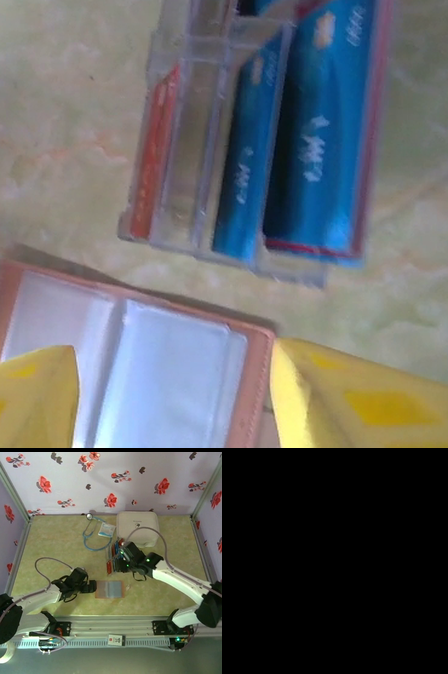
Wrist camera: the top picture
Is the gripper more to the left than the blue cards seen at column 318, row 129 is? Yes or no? Yes.
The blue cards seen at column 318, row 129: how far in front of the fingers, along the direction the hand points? 3.1 in ahead.
